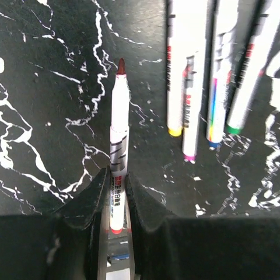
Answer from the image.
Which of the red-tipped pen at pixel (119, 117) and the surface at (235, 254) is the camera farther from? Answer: red-tipped pen at pixel (119, 117)
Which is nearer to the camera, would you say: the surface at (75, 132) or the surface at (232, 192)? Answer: surface at (75, 132)
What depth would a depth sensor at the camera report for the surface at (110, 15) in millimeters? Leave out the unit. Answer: 119
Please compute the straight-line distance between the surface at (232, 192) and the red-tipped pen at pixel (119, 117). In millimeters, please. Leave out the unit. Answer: 196
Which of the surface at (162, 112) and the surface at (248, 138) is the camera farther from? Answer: surface at (248, 138)
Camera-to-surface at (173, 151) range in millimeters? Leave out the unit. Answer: 201
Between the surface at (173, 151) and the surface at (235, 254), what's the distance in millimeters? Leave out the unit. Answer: 170
